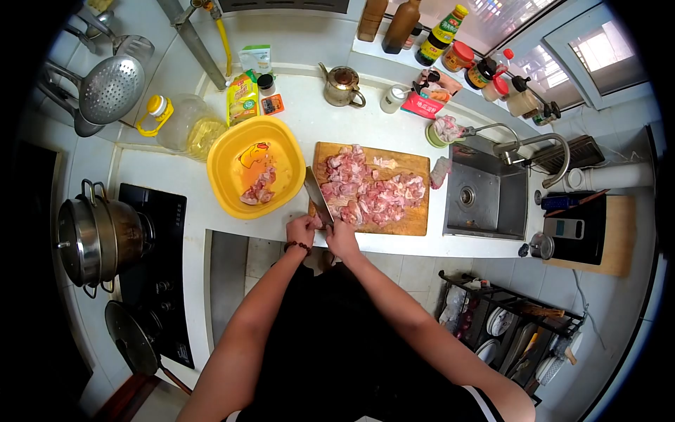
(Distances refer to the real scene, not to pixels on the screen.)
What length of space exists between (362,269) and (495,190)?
3.299ft

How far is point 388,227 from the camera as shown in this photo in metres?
0.677

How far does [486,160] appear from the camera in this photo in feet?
3.060

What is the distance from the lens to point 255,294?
37.9 centimetres

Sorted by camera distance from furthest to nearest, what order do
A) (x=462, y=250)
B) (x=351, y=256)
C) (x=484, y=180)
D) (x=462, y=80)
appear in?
1. (x=484, y=180)
2. (x=462, y=250)
3. (x=462, y=80)
4. (x=351, y=256)

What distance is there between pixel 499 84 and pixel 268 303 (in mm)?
917

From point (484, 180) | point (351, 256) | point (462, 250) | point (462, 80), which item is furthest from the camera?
point (484, 180)

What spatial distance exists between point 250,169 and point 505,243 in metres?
1.081

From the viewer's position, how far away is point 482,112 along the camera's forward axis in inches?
27.04

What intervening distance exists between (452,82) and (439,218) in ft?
1.609

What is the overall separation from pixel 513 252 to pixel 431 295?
93.4 cm

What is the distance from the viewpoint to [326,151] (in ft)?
2.149

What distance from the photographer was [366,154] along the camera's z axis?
670 mm

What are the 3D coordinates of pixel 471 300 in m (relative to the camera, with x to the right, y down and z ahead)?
(0.892, 0.653, 1.197)

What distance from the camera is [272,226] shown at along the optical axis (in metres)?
0.651

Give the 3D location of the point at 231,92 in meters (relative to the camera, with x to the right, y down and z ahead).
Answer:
(-0.400, -0.406, 0.622)

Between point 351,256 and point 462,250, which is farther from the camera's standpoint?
point 462,250

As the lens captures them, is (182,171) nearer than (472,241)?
Yes

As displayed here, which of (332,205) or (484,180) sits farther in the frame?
(484,180)

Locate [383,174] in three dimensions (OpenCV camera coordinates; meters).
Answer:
(0.130, -0.102, 0.679)

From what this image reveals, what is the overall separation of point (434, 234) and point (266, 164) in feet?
2.066

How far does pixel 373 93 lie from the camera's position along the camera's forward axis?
27.42 inches

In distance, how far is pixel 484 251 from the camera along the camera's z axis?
2.491 feet
